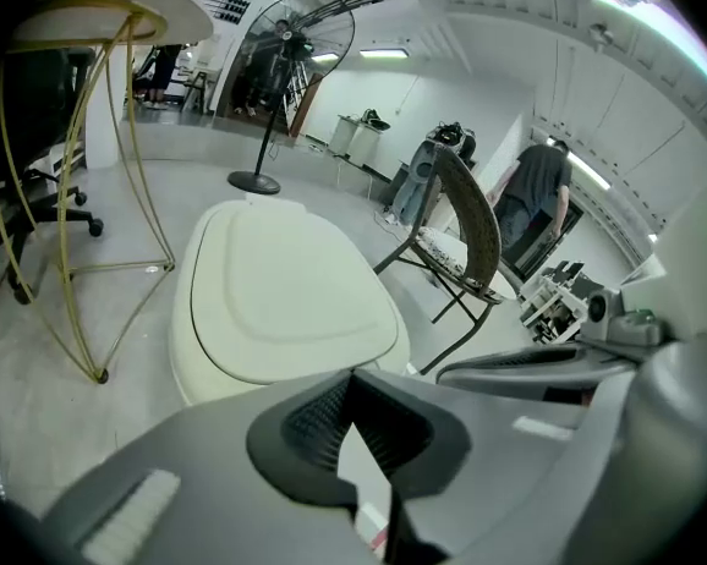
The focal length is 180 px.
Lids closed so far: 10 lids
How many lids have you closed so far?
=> 10 lids
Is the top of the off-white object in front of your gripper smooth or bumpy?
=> Smooth
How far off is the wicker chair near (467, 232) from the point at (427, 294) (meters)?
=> 0.848 m.
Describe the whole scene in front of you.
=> I'm looking across a bright indoor room with pale floors and white walls, seen through a wide-angle view. A smooth off-white object with a rounded lid is right in front of my gripper, with a gold-legged table to the left and a chair to the right. A black fan stands further back, and a few people are in the background.
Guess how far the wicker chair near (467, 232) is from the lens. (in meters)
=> 0.399 m.
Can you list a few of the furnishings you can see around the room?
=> Table, chairs, standing fan
